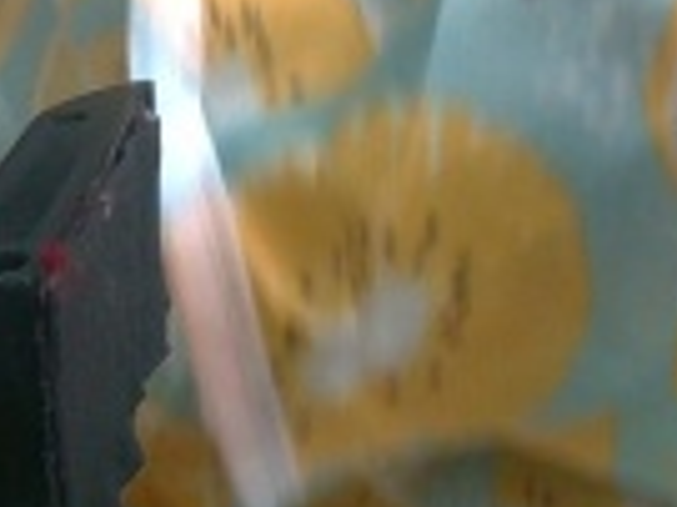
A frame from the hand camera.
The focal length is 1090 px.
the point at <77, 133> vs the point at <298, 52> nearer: the point at <77, 133>
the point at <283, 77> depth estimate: 146 millimeters
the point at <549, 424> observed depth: 154 millimeters
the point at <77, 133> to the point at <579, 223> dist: 71 millimeters
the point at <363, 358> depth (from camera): 150 millimeters
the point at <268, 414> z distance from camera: 148 millimeters
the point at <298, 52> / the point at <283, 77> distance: 4 millimeters
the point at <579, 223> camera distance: 139 millimeters
